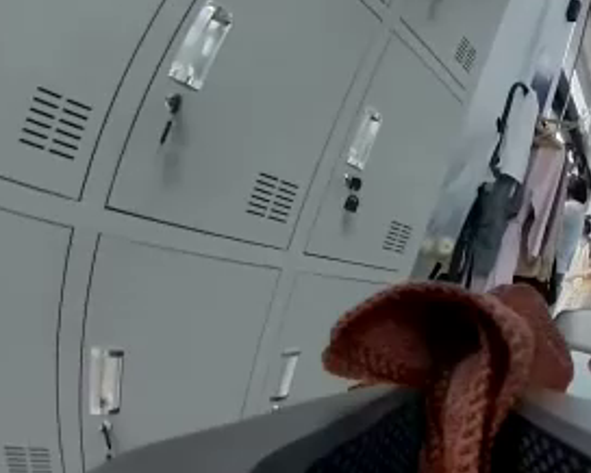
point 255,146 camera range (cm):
47.1
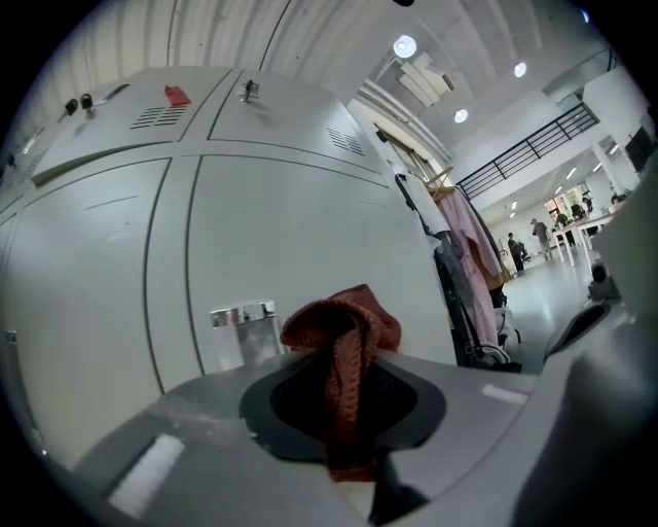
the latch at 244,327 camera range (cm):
8.8
